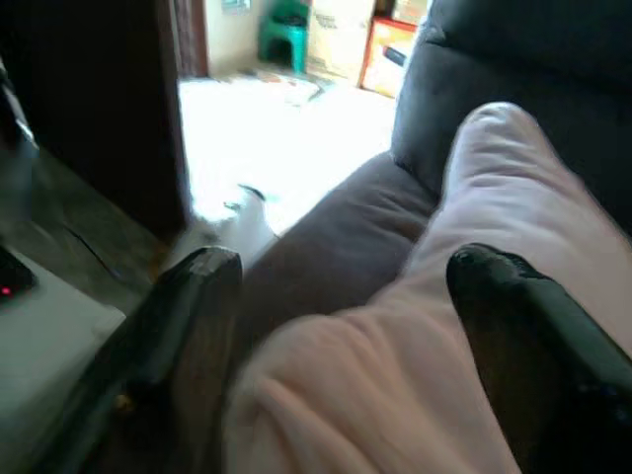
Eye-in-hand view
<question>In three-dimensional space, how far apart are pixel (415, 348) and pixel (497, 159)? Give it in metres.</question>
<answer>0.217m</answer>
<question>Which is more close to camera, pixel (270, 364) or pixel (415, 348)?</question>
<answer>pixel (270, 364)</answer>
<question>what's the real distance pixel (557, 336) to pixel (434, 265)
Give it in metres.</question>
<answer>0.185m</answer>
<question>Pixel (398, 419) and pixel (467, 198): distance? Give it in metres.</question>
<answer>0.205m</answer>
